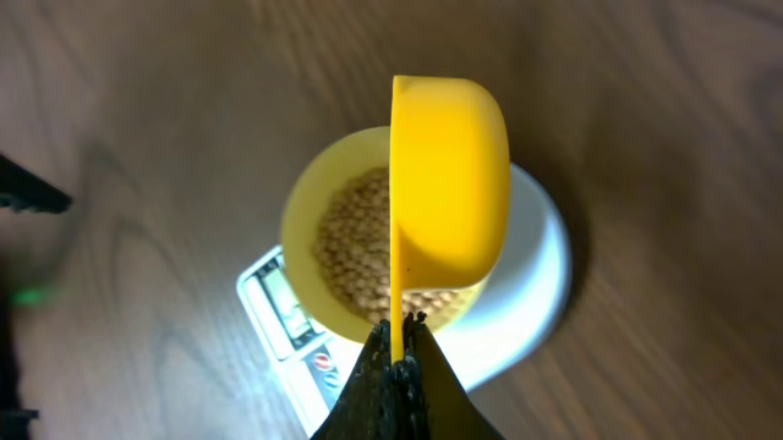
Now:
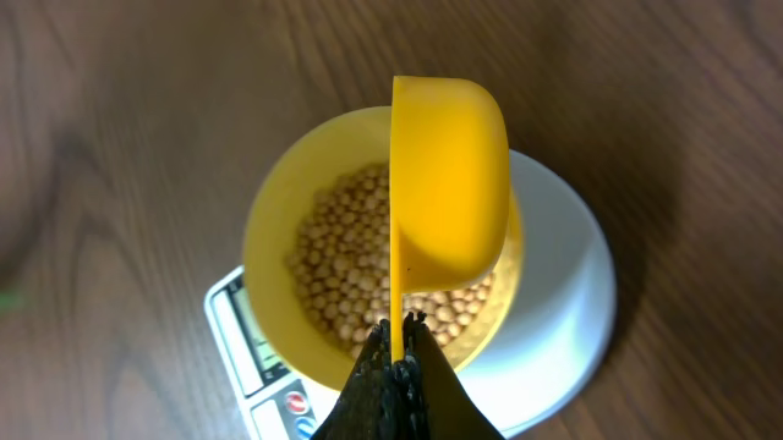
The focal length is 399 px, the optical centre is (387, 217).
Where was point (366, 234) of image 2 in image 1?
[374, 225]
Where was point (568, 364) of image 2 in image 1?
[534, 317]
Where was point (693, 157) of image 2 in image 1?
[630, 152]
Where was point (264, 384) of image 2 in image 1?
[295, 349]
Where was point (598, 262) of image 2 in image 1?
[557, 236]
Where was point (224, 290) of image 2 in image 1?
[254, 275]
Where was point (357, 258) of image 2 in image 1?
[368, 244]
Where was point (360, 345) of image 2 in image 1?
[375, 311]
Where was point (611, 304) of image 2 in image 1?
[564, 271]
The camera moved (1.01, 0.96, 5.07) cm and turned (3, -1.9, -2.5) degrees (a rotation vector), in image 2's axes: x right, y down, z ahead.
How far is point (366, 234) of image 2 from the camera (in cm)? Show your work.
In image 1: (374, 225)
Lens distortion: small
Without the rotation = (374, 225) rotated by (-3, 1.9, 2.5) degrees = (386, 246)
Parallax in x = 386 - 366 = 20 px
Pixels from centre = 386 - 387 = -1 px
Depth = (focal length * move right - pixels from centre * move ahead) / parallax = (399 * 1.01 - (-1) * 5.07) / 20 = (402.99 - (-5.07)) / 20 = 408.06 / 20 = 20.4 cm
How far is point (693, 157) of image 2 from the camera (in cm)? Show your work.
In image 1: (630, 152)
Lens distortion: small
Without the rotation = (630, 152) rotated by (-3, 1.9, 2.5) degrees = (649, 183)
Parallax in x = 649 - 693 = -44 px
Pixels from centre = 649 - 387 = 262 px
Depth = (focal length * move right - pixels from centre * move ahead) / parallax = (399 * 1.01 - 262 * 5.07) / (-44) = (402.99 - 1328.34) / (-44) = -925.35 / (-44) = 21.0 cm
